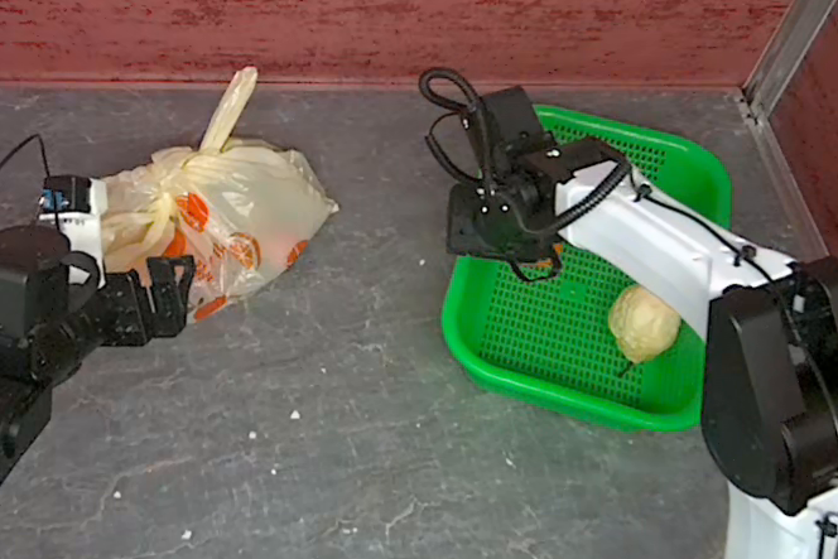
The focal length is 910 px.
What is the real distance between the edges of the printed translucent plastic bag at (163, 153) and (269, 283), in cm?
18.2
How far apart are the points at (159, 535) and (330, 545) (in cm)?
16.1
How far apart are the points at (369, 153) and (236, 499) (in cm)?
47.2
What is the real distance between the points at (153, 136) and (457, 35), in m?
0.42
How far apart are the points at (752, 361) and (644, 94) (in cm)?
79.7
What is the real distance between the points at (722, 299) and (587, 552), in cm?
43.0
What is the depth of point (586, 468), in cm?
91.2
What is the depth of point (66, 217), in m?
0.73
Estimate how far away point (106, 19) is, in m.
1.18
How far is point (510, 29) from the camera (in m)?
1.19
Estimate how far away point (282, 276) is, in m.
1.02
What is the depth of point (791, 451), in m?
0.53
